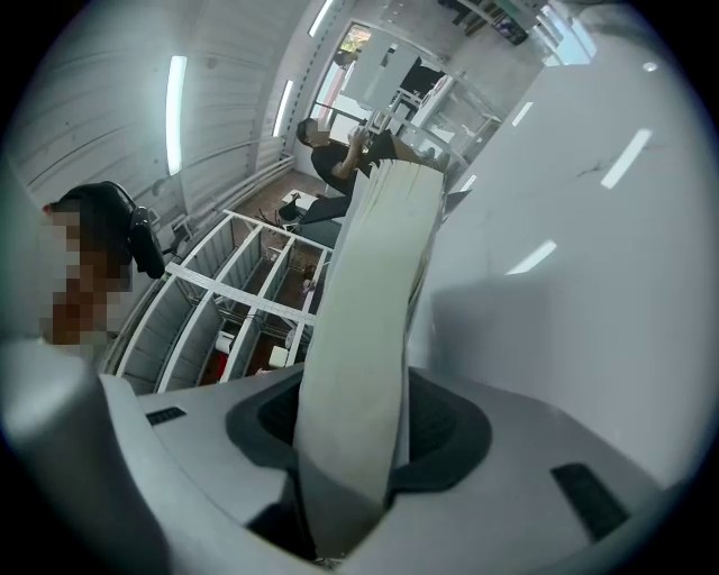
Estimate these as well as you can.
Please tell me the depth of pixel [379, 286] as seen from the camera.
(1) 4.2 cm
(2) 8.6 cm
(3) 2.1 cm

(2) 8.6 cm

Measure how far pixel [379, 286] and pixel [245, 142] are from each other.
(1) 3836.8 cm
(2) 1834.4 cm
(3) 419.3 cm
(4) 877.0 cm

(3) 419.3 cm

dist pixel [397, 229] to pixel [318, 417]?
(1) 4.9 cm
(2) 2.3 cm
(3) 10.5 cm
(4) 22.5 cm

(3) 10.5 cm

